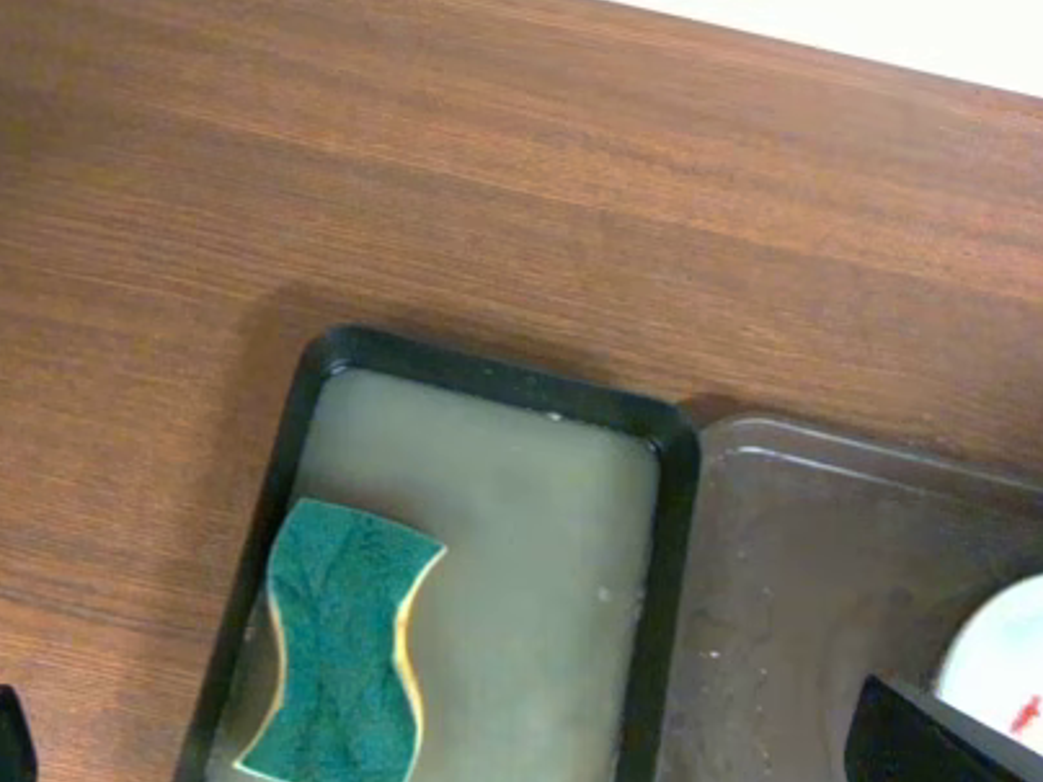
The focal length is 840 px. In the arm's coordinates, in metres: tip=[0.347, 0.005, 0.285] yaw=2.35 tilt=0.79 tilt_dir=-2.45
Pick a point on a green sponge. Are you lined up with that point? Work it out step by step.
Green sponge: pixel (336, 741)
Where the gripper would land, going straight down: (389, 720)
Error right in the picture: about -0.021 m
Error up in the picture: about -0.009 m
Picture right, in the arm's axes = (cos(yaw), sin(yaw)) = (cos(2.35), sin(2.35)) = (-0.703, 0.711)
Picture up, in the arm's axes = (-sin(yaw), cos(yaw)) = (-0.711, -0.703)
Move = error right * picture right + error up * picture up = -0.021 * (-0.703, 0.711) + (-0.009) * (-0.711, -0.703) = (0.021, -0.009) m
New position = tip + move = (0.347, 0.005) + (0.021, -0.009) = (0.368, -0.004) m
Length of the move = sqrt(0.021^2 + (-0.009)^2) = 0.023 m
Lined up (within 0.02 m)? 0.023 >= 0.02, so no
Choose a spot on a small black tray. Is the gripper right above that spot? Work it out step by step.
Small black tray: pixel (367, 349)
Where the gripper would land, going straight down: (389, 720)
Error right in the picture: about -0.015 m
Error up in the picture: about 0.171 m
Picture right, in the arm's axes = (cos(yaw), sin(yaw)) = (cos(2.35), sin(2.35)) = (-0.703, 0.711)
Picture up, in the arm's axes = (-sin(yaw), cos(yaw)) = (-0.711, -0.703)
Move = error right * picture right + error up * picture up = -0.015 * (-0.703, 0.711) + 0.171 * (-0.711, -0.703) = (-0.111, -0.131) m
New position = tip + move = (0.347, 0.005) + (-0.111, -0.131) = (0.236, -0.126) m
Length of the move = sqrt((-0.111)^2 + (-0.131)^2) = 0.172 m
Lined up (within 0.02 m)? 0.172 >= 0.02, so no
